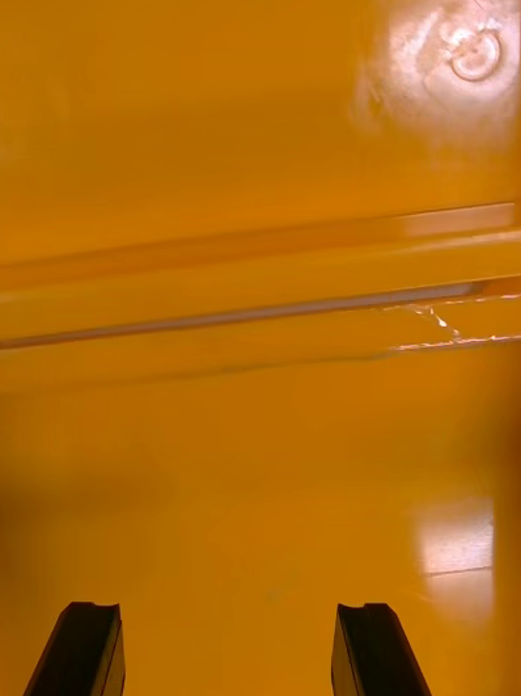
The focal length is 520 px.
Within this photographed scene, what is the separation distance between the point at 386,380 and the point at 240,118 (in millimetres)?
127

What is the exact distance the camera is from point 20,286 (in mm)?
158

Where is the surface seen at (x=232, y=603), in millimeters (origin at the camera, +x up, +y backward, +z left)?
(-132, -262, 15)

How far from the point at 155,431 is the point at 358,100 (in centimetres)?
16.2

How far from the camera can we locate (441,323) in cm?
16.2

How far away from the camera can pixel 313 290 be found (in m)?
0.158

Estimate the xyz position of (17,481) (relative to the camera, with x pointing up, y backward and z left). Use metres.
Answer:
(-0.064, -0.237, 0.115)

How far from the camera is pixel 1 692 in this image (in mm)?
268

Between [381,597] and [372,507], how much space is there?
0.055 metres

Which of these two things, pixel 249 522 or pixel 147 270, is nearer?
pixel 147 270

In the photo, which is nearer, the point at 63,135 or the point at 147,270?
the point at 147,270

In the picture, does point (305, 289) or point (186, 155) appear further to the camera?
point (186, 155)

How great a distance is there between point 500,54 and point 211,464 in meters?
0.206

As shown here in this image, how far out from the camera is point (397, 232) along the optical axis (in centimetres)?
18.1

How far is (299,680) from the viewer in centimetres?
27.8

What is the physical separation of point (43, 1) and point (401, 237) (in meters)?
0.156

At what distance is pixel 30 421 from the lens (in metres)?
0.229

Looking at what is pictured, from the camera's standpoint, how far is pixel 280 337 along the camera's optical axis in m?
0.160

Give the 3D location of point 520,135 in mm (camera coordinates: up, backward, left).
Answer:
(85, -214, -104)

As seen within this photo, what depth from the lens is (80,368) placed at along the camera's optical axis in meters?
0.159

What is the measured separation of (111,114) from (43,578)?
22.0 centimetres

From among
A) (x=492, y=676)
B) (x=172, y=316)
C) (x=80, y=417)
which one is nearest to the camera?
(x=172, y=316)

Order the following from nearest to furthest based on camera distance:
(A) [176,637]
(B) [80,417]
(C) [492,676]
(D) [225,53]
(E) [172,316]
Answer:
(E) [172,316], (D) [225,53], (B) [80,417], (A) [176,637], (C) [492,676]
